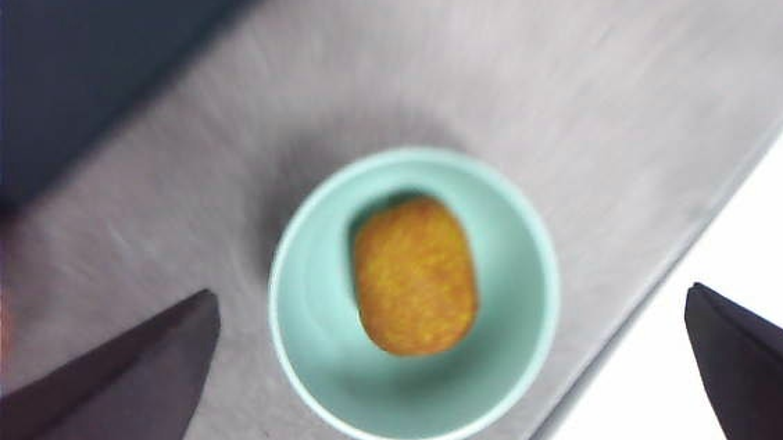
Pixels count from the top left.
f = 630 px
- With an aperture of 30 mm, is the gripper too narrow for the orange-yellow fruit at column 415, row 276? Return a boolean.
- true
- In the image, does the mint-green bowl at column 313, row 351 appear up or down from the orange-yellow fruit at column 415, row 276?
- down
